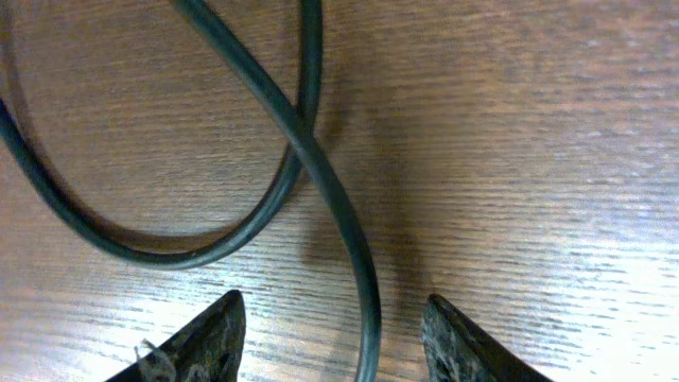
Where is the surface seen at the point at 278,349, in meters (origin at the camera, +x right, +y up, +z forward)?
(-0.020, -0.055, 0.119)

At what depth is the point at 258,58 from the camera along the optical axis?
97mm

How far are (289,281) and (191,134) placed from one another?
0.057 meters

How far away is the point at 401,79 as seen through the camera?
0.087 metres

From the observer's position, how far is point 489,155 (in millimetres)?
84

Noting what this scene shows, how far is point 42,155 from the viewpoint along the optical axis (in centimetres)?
13.3

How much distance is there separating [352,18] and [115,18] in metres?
0.079

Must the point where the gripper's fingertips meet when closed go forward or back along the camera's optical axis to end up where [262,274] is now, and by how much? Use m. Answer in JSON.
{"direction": "forward", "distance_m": 0.019}

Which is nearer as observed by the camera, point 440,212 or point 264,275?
point 440,212

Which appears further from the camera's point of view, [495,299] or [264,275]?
[264,275]

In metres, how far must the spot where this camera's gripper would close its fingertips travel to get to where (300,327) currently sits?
0.025

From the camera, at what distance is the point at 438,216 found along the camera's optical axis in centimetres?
9.2

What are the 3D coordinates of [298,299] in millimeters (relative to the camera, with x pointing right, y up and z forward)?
(-12, -36, 111)

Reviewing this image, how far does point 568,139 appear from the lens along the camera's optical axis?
7.8cm

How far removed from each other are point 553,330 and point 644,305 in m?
0.021

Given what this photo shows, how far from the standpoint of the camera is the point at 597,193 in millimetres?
79

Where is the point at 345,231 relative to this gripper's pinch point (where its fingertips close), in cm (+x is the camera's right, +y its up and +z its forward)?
(0.3, 2.3, 0.2)

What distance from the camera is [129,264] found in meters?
0.131

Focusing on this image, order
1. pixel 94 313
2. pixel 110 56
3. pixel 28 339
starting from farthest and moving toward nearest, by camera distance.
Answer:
pixel 28 339 → pixel 94 313 → pixel 110 56

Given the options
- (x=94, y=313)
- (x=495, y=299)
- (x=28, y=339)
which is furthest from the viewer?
(x=28, y=339)

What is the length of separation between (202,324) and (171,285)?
63mm

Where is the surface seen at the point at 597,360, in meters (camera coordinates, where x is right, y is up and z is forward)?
(0.067, -0.044, 0.087)

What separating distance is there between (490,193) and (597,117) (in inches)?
1.09

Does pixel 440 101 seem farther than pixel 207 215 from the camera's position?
No

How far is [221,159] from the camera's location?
108mm

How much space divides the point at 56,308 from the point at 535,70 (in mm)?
203

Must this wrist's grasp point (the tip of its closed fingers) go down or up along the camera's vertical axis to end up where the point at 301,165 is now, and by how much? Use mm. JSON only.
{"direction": "up", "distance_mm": 42}
